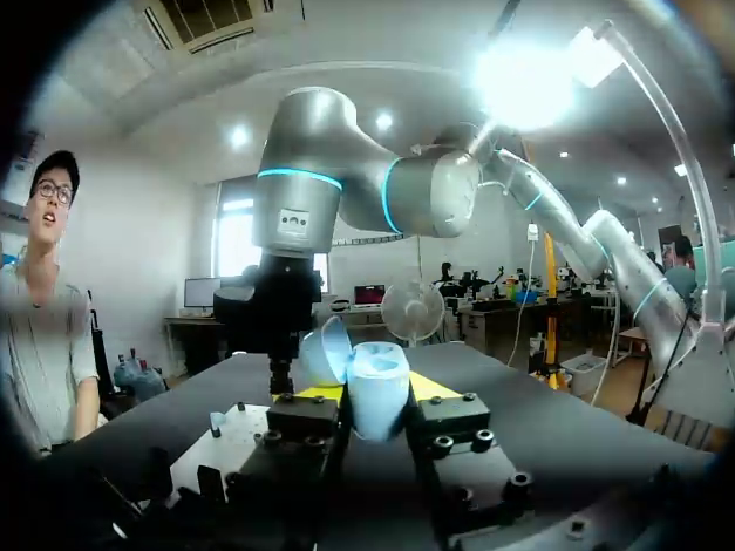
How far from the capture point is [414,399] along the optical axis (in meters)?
0.100

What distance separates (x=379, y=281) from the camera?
2.721 meters

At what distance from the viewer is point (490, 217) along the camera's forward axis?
2.713 meters

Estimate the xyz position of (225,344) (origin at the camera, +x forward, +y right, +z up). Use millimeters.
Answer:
(2481, -1676, -793)

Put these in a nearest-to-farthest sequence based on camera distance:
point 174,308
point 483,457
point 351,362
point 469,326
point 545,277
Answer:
point 483,457 < point 351,362 < point 469,326 < point 174,308 < point 545,277

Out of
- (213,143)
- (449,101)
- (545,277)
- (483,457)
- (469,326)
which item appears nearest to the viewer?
(483,457)

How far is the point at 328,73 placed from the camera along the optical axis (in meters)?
1.410

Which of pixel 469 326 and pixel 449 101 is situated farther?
pixel 449 101

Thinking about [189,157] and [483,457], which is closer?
[483,457]

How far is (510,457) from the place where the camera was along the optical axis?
15.8 centimetres

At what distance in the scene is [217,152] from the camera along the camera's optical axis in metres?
2.130

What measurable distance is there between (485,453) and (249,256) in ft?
10.385

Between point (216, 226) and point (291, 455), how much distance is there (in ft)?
11.232

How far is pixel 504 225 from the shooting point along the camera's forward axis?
269.9 centimetres

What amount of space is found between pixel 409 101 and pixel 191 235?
2.965m

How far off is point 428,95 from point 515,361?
7.497 ft

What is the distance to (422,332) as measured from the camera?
1.171 metres

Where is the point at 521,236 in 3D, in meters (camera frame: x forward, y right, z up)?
(2.679, 1.947, 0.512)

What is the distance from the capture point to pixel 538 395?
10.45 inches

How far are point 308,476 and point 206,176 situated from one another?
3481 mm

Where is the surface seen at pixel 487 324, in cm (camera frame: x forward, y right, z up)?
(138.3, 74.0, -30.0)

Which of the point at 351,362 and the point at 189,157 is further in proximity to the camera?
the point at 189,157

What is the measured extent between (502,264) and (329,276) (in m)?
2.051
